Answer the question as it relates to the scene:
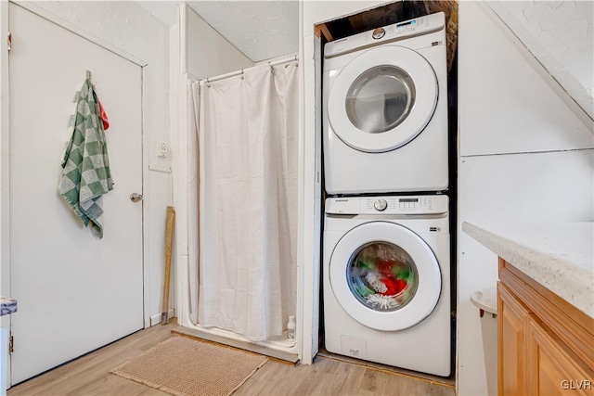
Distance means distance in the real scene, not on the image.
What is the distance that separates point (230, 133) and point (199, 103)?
1.17 ft

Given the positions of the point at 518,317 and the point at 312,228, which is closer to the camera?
the point at 518,317

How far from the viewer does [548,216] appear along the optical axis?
3.70ft

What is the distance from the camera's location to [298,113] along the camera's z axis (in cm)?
170

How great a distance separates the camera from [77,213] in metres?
1.58

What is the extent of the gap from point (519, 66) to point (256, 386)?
182 centimetres

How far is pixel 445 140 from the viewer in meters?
1.40

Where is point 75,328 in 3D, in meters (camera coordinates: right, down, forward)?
(-1.25, 0.74, 1.61)

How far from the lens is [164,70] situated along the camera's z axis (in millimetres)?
2160

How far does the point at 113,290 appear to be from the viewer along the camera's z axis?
181 centimetres

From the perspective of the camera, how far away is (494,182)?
120 centimetres

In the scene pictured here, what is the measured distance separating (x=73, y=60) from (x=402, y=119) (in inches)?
73.4

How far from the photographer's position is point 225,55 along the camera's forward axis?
2.42 meters

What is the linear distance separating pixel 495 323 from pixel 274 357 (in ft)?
3.64

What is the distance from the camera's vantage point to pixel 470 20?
4.02ft

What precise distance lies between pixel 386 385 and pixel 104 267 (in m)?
1.73

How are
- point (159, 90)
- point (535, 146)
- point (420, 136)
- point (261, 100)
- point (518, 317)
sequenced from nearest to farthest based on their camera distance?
point (518, 317) < point (535, 146) < point (420, 136) < point (261, 100) < point (159, 90)

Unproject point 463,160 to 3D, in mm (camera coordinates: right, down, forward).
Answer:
(725, -162, 1238)

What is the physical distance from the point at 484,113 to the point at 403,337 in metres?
1.11

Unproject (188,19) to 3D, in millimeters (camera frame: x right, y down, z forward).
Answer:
(-777, -1287, 2045)

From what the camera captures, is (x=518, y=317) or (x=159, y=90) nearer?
(x=518, y=317)

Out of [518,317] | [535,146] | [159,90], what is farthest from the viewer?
[159,90]
